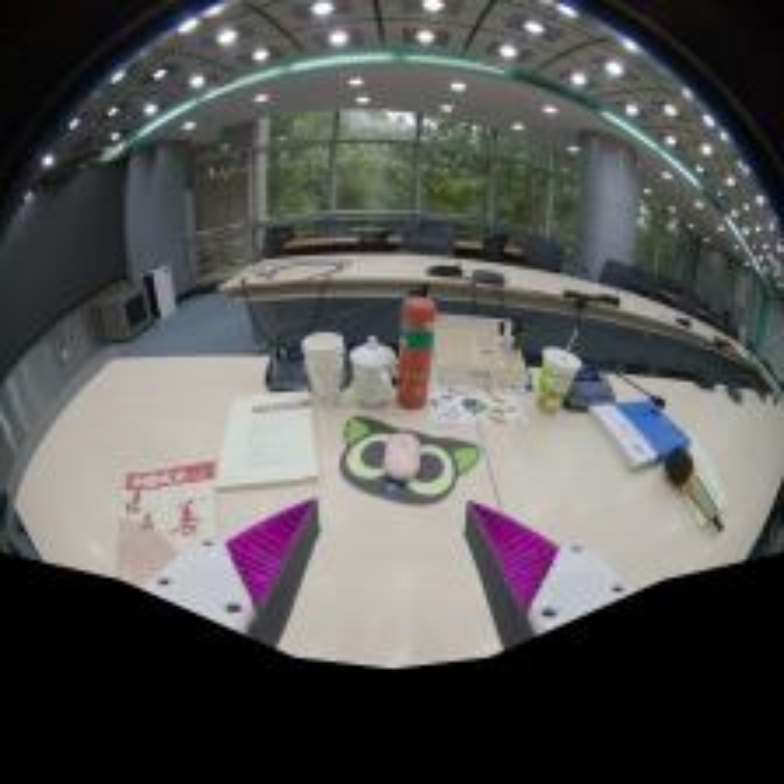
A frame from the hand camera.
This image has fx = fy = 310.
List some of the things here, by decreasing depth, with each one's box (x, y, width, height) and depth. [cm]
beige box: [434, 315, 91, 73], 72.7 cm
sticker sheet: [430, 385, 95, 42], 65.2 cm
white paper cup: [304, 360, 39, 46], 59.1 cm
white lidded mug: [350, 336, 46, 70], 57.1 cm
white paper cup: [536, 346, 45, 67], 55.4 cm
blue book: [592, 399, 98, 70], 53.2 cm
pale green booklet: [217, 392, 101, 94], 52.7 cm
red thermos bottle: [399, 298, 39, 112], 52.7 cm
cat face mouse pad: [340, 416, 140, 88], 51.5 cm
pink computer mouse: [385, 434, 35, 49], 49.1 cm

